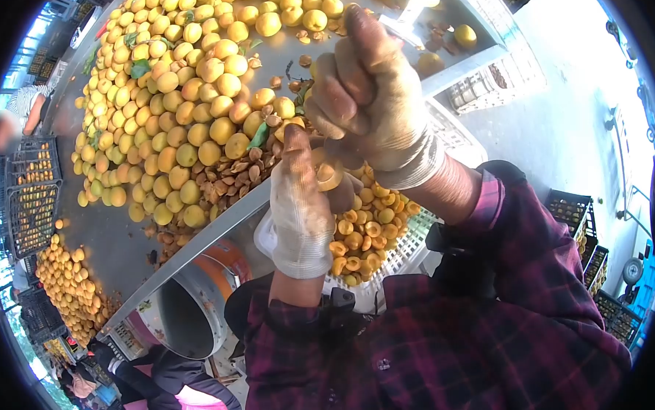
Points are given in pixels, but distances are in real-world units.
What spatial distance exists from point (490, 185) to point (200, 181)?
1.295 feet

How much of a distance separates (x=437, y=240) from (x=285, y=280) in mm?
179

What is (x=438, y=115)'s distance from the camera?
18.13 inches

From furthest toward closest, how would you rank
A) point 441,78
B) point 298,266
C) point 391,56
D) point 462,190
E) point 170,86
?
1. point 170,86
2. point 441,78
3. point 298,266
4. point 462,190
5. point 391,56

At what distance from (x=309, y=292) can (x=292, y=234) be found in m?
0.071

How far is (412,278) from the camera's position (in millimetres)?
409

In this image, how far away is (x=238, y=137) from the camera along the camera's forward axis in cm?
30.1

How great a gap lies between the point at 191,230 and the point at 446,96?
88.4 cm

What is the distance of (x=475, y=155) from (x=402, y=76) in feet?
1.582

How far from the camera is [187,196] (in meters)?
0.325

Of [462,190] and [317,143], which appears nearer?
[462,190]

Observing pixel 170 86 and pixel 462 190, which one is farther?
pixel 170 86

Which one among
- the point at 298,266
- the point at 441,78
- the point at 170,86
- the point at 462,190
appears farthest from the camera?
the point at 170,86

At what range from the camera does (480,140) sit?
706mm

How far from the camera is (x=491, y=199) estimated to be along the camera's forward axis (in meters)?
0.168

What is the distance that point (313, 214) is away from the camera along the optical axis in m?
0.188

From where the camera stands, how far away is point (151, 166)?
0.324 metres

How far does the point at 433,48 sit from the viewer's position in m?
0.313

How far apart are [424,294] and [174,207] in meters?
0.466

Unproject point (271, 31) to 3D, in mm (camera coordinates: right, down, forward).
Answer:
(-96, -303, 298)

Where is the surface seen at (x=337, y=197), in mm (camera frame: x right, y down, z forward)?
(9, -8, 217)

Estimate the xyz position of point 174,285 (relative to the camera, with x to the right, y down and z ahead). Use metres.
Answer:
(-0.460, 0.240, 0.532)

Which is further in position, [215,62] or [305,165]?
[215,62]
